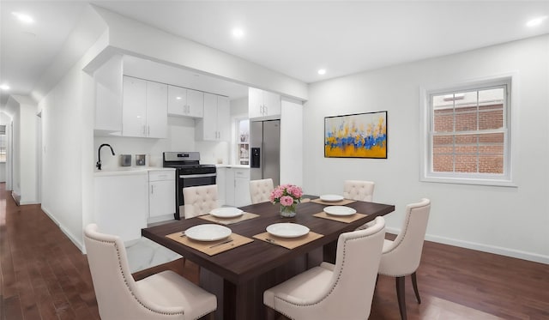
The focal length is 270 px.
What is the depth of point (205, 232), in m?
1.645
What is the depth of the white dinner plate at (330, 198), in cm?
273.0
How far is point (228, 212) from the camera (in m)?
2.146
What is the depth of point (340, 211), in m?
2.234
